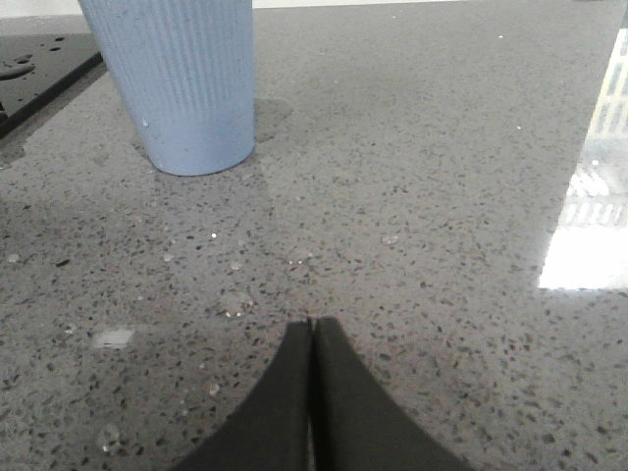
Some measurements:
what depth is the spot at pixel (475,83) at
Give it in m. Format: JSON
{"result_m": 0.334}
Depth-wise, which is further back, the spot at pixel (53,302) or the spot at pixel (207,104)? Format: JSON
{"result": "spot at pixel (207,104)"}
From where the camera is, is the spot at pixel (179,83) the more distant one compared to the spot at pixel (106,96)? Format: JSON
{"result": false}
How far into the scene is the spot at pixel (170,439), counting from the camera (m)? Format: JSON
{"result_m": 0.141}
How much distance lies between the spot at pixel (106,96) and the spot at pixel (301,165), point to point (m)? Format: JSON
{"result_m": 0.169}
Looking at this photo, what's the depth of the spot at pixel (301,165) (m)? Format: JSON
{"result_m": 0.257}
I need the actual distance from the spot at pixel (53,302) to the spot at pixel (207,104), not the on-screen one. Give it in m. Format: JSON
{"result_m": 0.105}
